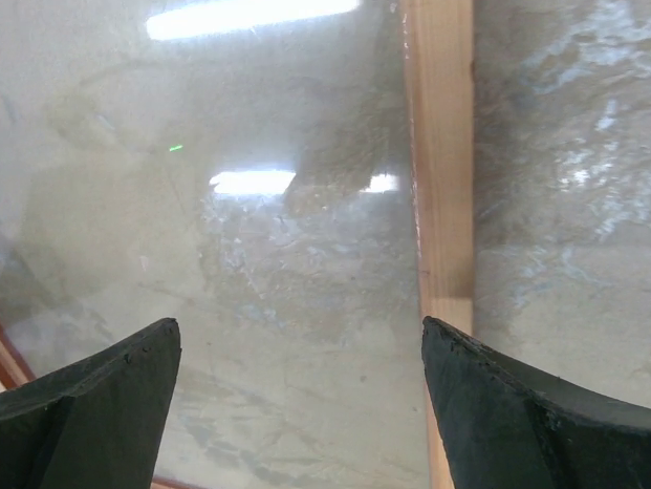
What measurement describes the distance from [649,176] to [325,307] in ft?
0.422

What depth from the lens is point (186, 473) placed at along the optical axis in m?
0.343

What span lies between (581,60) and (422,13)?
0.046m

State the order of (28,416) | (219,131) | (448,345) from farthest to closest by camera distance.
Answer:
(219,131) > (448,345) > (28,416)

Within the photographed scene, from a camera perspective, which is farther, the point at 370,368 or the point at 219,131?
the point at 370,368

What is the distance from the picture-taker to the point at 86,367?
95 millimetres

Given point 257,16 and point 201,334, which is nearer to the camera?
point 257,16

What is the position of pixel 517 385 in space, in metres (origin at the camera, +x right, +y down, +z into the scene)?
(0.037, 0.027, 0.089)

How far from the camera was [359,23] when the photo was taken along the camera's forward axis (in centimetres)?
14.1

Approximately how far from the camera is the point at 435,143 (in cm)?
15.2

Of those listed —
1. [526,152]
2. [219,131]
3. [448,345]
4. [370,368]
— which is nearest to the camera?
[448,345]

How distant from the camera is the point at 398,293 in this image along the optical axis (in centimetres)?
19.1

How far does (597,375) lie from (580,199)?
0.260ft

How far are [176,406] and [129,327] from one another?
2.66 inches

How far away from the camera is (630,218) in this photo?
0.149 m

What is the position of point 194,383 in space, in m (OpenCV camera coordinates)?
(-0.080, 0.085, 0.273)

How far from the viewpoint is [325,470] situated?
0.281 m

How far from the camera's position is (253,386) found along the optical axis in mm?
257

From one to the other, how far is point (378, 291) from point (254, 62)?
102mm

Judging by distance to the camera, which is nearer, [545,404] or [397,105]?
[545,404]

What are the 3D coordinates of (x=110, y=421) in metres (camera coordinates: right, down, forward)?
(-0.045, 0.037, 0.093)

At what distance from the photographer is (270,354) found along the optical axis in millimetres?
237

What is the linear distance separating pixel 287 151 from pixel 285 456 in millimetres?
206
